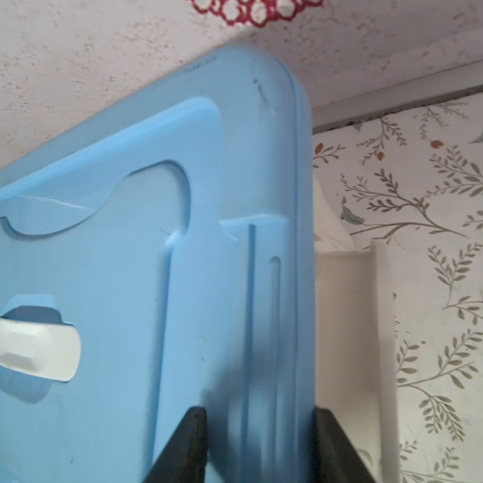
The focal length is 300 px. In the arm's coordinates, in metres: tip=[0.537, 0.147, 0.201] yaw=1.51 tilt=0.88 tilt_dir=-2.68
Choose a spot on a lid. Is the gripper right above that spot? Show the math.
Lid: at (133, 307)
Where the gripper would land: (256, 425)
Offset right in the image ≈ -0.058 m
Offset up in the image ≈ 0.038 m
Image right, in the arm's axes = (cos(yaw), sin(yaw)) = (cos(1.51), sin(1.51)) = (0.061, 0.998)
Image up, in the arm's axes = (-sin(yaw), cos(yaw)) = (-0.998, 0.061)
Move = offset right × image right + offset up × image up = -0.058 × (0.061, 0.998) + 0.038 × (-0.998, 0.061) = (-0.041, -0.056) m
Target = tip + move = (0.537, 0.147) + (-0.041, -0.056) = (0.496, 0.091) m
Length of the move = √((-0.041)² + (-0.056)²) = 0.069 m
Lined up (within 0.02 m)? 0.069 ≥ 0.02, so no
